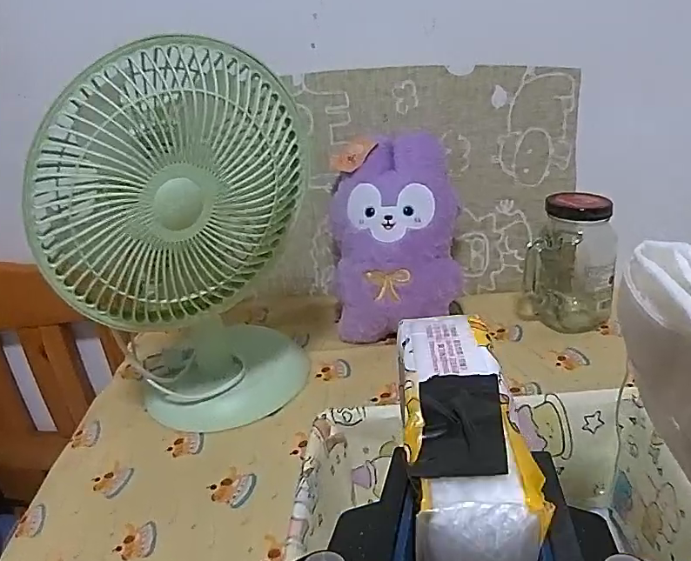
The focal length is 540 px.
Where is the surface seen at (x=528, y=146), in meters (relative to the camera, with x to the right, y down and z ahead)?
(0.208, -0.160, 0.587)

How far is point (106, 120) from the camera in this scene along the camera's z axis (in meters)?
0.326

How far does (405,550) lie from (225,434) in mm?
404

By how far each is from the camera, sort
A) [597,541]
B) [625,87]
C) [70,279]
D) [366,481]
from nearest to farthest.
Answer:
[597,541] < [366,481] < [70,279] < [625,87]

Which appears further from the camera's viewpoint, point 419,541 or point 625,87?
point 625,87

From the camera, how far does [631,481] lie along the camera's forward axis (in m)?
0.269

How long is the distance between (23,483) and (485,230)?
35.30 inches

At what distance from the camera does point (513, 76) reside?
559 mm

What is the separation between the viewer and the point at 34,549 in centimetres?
33.4

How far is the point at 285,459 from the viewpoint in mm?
417

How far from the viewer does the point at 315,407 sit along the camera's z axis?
0.478 m

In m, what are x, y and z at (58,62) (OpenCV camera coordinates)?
(-0.387, -0.282, 0.585)

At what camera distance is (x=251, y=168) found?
38.2 centimetres

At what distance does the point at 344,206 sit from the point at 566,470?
36.5 centimetres

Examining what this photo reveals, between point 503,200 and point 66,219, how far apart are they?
475 millimetres

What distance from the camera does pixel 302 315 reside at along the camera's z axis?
0.643m

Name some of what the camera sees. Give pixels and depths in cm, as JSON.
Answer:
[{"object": "purple plush rabbit", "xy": [393, 240], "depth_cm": 54.0}, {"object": "tissue pack", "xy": [461, 414], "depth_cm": 10.4}, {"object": "green desk fan", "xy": [170, 231], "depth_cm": 35.2}, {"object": "fabric storage bin", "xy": [322, 466], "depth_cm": 27.0}, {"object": "bench", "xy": [157, 501], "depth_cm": 38.0}]

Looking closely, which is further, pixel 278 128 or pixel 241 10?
pixel 241 10
